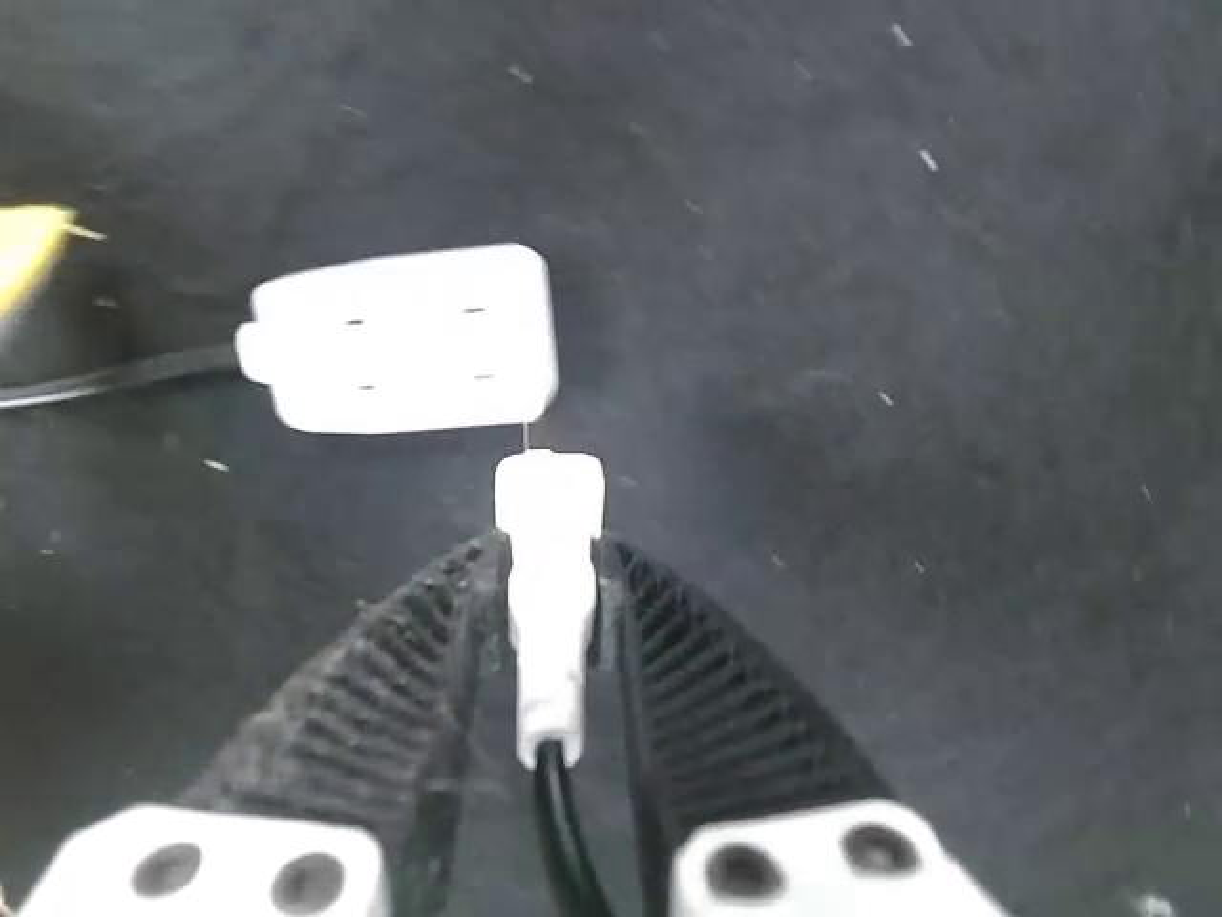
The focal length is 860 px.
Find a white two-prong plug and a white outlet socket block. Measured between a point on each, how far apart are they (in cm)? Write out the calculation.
White two-prong plug: at (548, 501), depth: about 13.5 cm
White outlet socket block: at (405, 339), depth: about 14.9 cm
Gap across the image: about 3.7 cm
Depth gap = 14.9 - 13.5 = 1.4 cm
Distance = sqrt(gap across the image^2 + depth gap^2) = sqrt(3.7^2 + 1.4^2) = 4.0 cm
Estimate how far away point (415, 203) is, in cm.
16.1
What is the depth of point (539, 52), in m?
0.153
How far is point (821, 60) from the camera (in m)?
0.153
